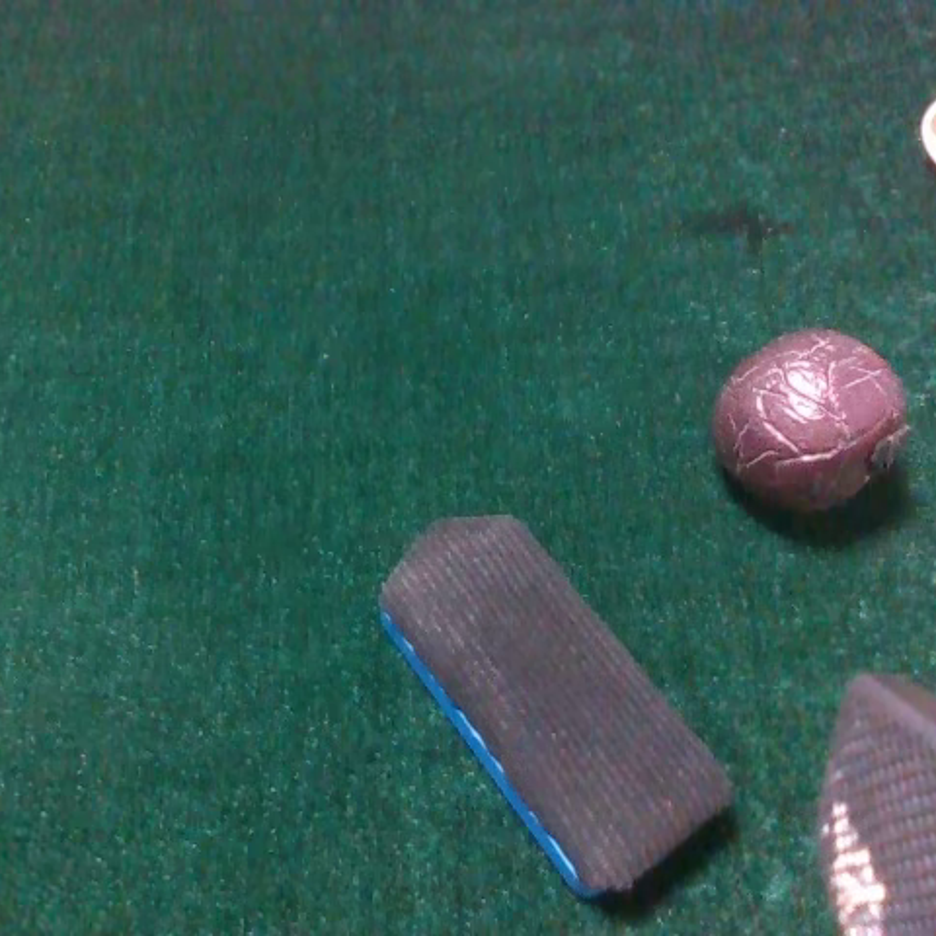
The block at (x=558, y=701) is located 23 cm from the end effector's fingertips.
